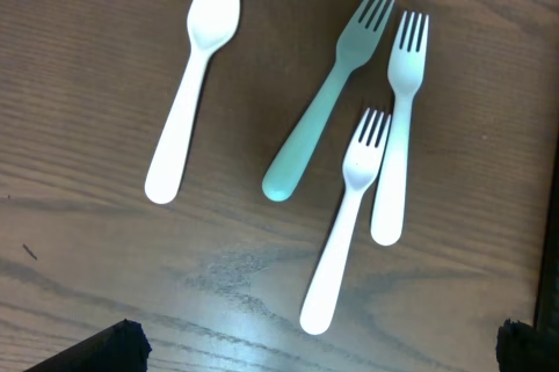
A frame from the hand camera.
Before approaching the white spoon near column 213, row 16, the arm must first move 71 mm to the left and 78 mm up.
Right now, the fork near column 365, row 150 is 188 mm from the gripper tips.
Looking down the gripper's axis, the fingertips are behind the white spoon near column 213, row 16 by 215 mm.
